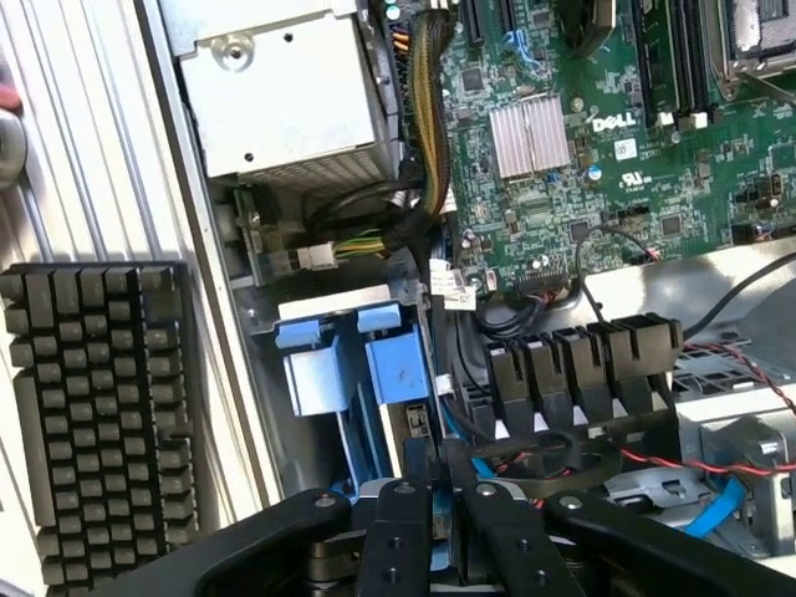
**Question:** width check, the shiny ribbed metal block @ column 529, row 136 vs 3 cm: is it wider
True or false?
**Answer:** true

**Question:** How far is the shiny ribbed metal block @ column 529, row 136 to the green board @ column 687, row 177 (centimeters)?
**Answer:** The Euclidean distance from the shiny ribbed metal block @ column 529, row 136 to the green board @ column 687, row 177 measures 11 cm.

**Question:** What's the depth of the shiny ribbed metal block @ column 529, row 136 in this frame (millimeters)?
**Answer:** The depth of the shiny ribbed metal block @ column 529, row 136 is 304 mm.

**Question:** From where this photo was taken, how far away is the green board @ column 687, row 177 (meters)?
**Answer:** The range from the camera to the green board @ column 687, row 177 is 0.31 m.

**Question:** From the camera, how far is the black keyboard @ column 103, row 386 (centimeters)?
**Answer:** Seen from the camera, the black keyboard @ column 103, row 386 lies at a depth of 34 cm.

